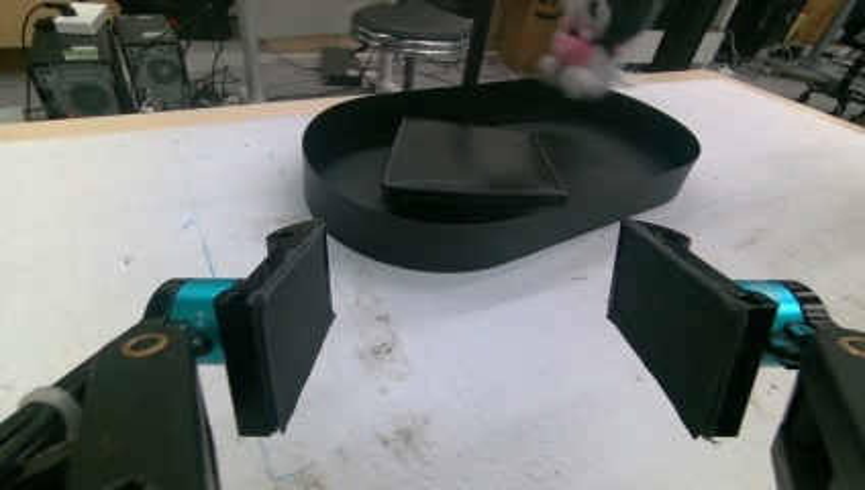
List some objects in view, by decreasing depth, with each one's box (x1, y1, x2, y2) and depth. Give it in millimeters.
black computer tower: [116, 14, 192, 112]; 1309 mm
black computer tower: [643, 0, 722, 71]; 1239 mm
black computer tower: [29, 22, 133, 118]; 1072 mm
black office chair: [351, 0, 473, 92]; 1031 mm
black oval tray: [302, 80, 700, 272]; 358 mm
black leather wallet: [381, 118, 567, 204]; 257 mm

